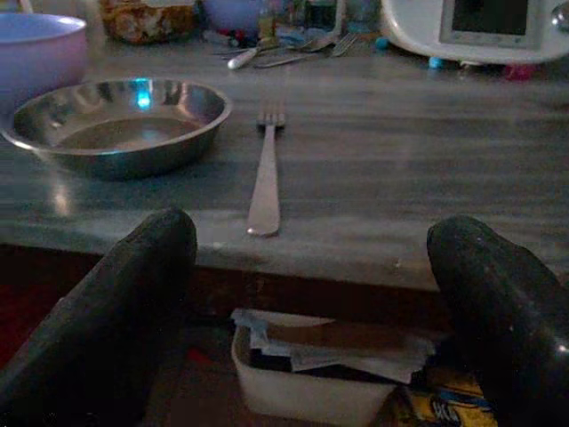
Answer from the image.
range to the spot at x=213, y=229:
19.3 cm.
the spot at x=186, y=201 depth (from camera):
21.2 cm.
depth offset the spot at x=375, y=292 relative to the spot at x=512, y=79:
-27.9 cm.
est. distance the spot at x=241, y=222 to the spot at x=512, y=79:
44.6 cm.
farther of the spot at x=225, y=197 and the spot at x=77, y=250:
The spot at x=225, y=197.
